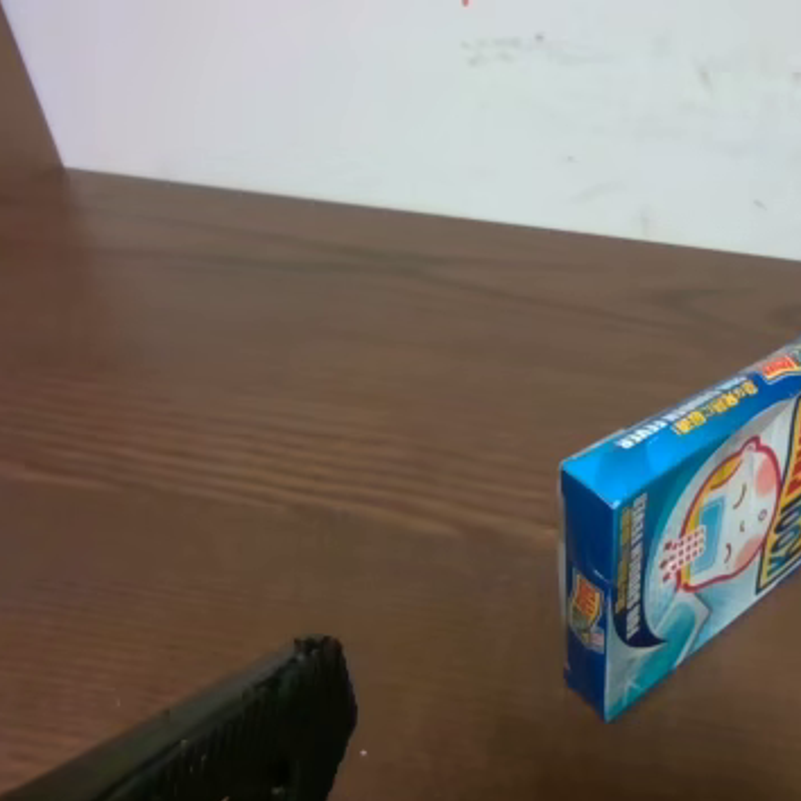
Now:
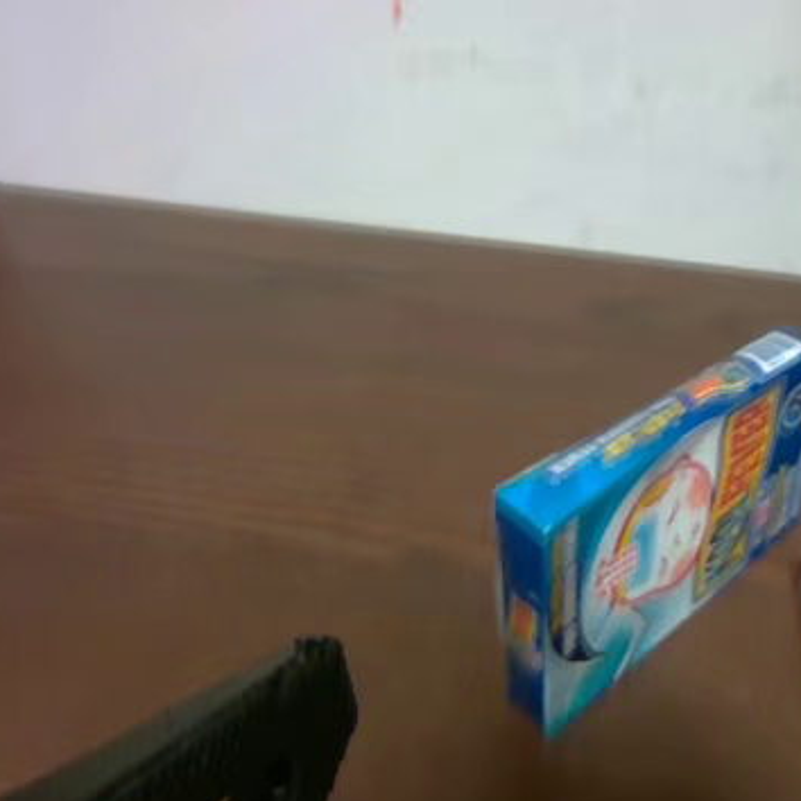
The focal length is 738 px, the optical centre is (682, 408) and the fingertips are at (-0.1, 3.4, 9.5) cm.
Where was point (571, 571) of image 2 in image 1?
[637, 551]
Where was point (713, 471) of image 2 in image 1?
[782, 457]
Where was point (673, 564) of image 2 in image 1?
[737, 551]
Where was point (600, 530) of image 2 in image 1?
[667, 510]
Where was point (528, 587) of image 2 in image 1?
[593, 565]
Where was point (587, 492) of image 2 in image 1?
[655, 469]
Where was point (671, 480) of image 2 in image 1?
[739, 462]
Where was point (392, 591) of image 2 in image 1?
[450, 570]
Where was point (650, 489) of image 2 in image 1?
[718, 471]
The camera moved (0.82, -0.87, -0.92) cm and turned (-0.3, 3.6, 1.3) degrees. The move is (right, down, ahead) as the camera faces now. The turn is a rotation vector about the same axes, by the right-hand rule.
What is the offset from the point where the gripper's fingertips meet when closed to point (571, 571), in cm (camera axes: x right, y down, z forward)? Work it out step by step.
In image 1: (637, 551)
Lens distortion: small
Corrected for the turn = (637, 551) rotated by (0.3, -3.6, -1.3) degrees = (594, 549)
Disparity in x = 594 − 571 = 23 px
Pixels from centre = 594 − 682 = -88 px
Depth = (focal length × move right − pixels from centre × move ahead) ÷ disparity = (738 × 0.82 − (-88) × (-0.92)) ÷ 23 = (605.16 − 80.96) ÷ 23 = 524.2 ÷ 23 = 22.8 cm
Right of the camera = (x − centre x) × depth ÷ focal length = (571 − 682) × 22.8 ÷ 738 = -3.4 cm
Down from the camera = (y − centre y) × depth ÷ focal length = (571 − 408) × 22.8 ÷ 738 = 5.0 cm
From the fingertips = (right, down, depth) − fingertips = (-3.4, 5.0, 22.8) − (-0.1, 3.4, 9.5) = (-3.3, 1.6, 13.3) cm
Between the fingers? no
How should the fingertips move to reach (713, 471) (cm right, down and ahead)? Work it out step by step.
In image 1: (782, 457)
Lens distortion: small
Corrected for the turn = (782, 457) rotated by (0.3, -3.6, -1.3) degrees = (736, 451)
Disparity in x = 736 − 713 = 23 px
Pixels from centre = 736 − 682 = 54 px
Depth = (focal length × move right − pixels from centre × move ahead) ÷ disparity = (738 × 0.82 − 54 × (-0.92)) ÷ 23 = (605.16 − (-49.68)) ÷ 23 = 654.84 ÷ 23 = 28.5 cm
Right of the camera = (x − centre x) × depth ÷ focal length = (713 − 682) × 28.5 ÷ 738 = 1.2 cm
Down from the camera = (y − centre y) × depth ÷ focal length = (471 − 408) × 28.5 ÷ 738 = 2.4 cm
From the fingertips = (right, down, depth) − fingertips = (1.2, 2.4, 28.5) − (-0.1, 3.4, 9.5) = (1.3, -1.0, 19.0) cm
Between the fingers? no
